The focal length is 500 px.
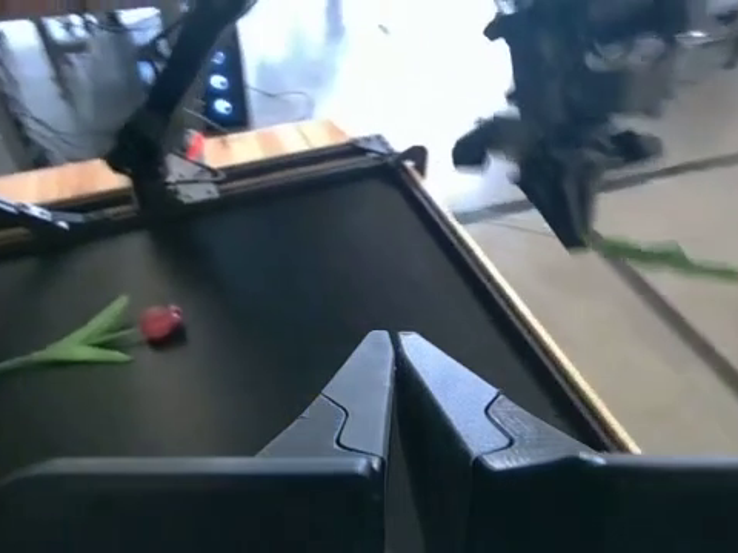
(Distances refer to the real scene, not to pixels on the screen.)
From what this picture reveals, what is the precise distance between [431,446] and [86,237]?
0.722 m

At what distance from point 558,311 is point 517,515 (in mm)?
1796

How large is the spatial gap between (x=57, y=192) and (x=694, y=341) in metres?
1.834

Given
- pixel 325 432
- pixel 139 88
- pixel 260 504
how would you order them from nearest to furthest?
pixel 260 504 < pixel 325 432 < pixel 139 88

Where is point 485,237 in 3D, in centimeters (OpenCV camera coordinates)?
(44.9, -15.3, 195.5)

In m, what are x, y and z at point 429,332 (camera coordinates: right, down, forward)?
(0.073, 0.067, 0.605)

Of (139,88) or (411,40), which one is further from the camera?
(411,40)

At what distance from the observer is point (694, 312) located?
175.5 cm

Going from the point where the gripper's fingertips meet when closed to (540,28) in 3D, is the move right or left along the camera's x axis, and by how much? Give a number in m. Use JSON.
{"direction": "right", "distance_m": 0.122}

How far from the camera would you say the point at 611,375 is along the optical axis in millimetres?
1562

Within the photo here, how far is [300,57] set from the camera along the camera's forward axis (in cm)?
295.6

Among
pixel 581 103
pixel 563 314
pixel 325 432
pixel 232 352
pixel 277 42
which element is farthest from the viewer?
pixel 277 42

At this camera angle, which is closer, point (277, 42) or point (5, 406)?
point (5, 406)

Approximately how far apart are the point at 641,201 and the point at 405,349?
238.5 centimetres

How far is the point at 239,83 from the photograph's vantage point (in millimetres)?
2140

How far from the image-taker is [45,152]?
166.0cm

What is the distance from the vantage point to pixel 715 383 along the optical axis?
5.139 ft

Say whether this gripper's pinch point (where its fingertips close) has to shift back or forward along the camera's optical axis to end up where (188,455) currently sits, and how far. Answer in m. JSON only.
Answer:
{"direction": "forward", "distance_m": 0.375}

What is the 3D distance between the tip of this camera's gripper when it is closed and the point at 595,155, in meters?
0.343

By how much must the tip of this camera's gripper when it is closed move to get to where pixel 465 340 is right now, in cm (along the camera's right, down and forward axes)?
(10.7, 5.8, 49.1)

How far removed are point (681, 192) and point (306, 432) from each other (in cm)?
258.8

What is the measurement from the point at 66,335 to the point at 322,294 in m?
0.303

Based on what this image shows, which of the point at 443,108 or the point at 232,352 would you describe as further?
the point at 443,108

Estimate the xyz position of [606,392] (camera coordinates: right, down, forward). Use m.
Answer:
(0.716, 0.350, 1.523)

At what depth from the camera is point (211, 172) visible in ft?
2.447

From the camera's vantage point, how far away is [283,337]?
587 millimetres

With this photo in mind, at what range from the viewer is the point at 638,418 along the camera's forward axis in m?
1.470
